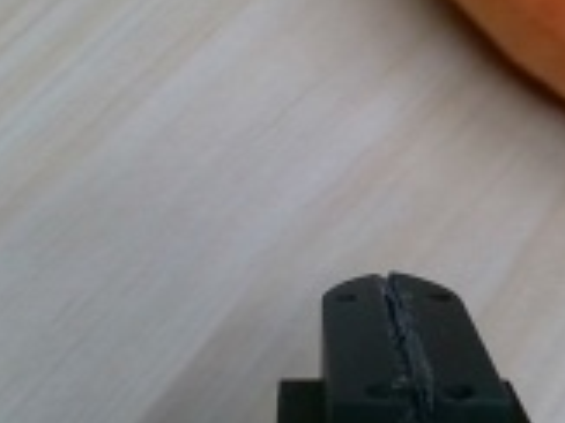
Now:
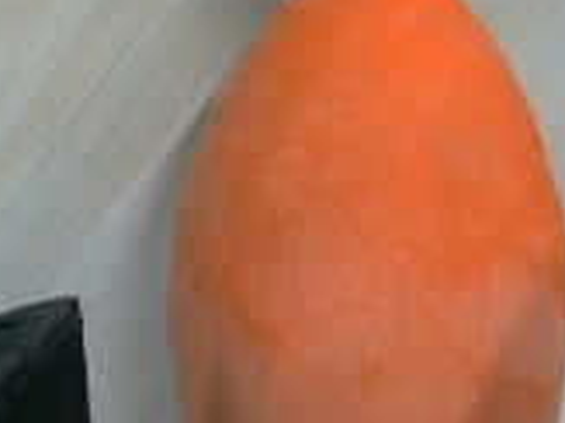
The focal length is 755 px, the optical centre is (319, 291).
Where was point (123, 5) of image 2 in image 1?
out of view
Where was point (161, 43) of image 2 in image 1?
out of view
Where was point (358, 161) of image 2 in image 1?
out of view
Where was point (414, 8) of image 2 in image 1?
out of view
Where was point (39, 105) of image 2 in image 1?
out of view
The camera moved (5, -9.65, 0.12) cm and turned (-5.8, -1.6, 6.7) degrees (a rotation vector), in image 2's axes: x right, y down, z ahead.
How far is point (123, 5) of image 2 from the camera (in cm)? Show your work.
In image 1: out of view, so can't triangulate
Estimated depth ≈ 19.2 cm
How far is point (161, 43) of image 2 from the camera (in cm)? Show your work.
In image 1: out of view, so can't triangulate
Estimated depth ≈ 19.0 cm
